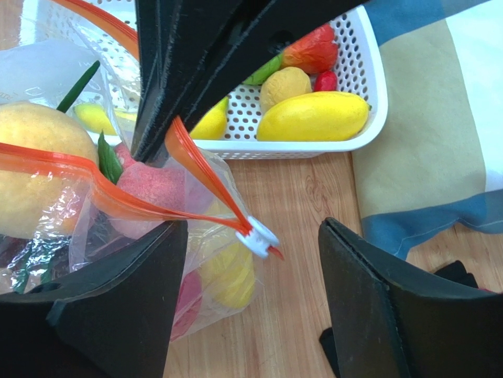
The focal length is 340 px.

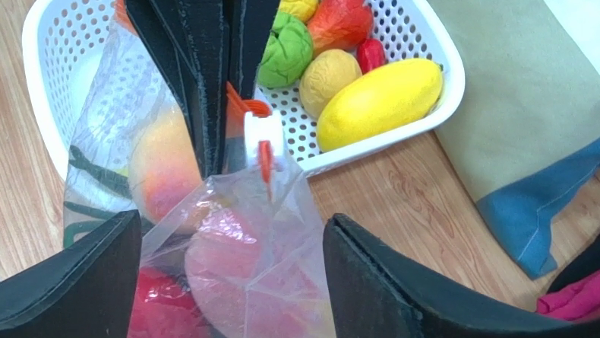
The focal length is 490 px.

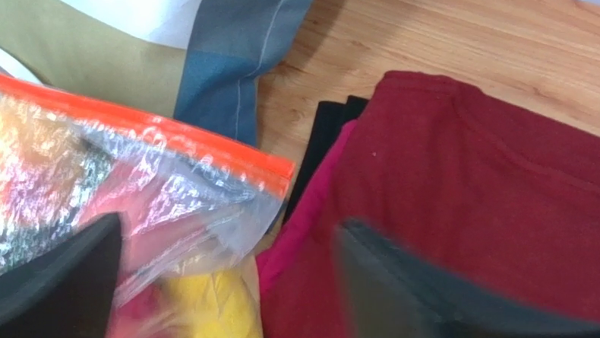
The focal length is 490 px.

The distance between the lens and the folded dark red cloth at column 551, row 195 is 29.9 cm.
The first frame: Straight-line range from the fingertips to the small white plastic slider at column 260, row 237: 2.4 cm.
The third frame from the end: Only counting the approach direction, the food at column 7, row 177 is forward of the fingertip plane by 2.2 cm.
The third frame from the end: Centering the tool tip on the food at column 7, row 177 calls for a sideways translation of 11.4 cm to the left.
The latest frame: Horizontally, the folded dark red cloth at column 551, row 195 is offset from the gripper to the right.
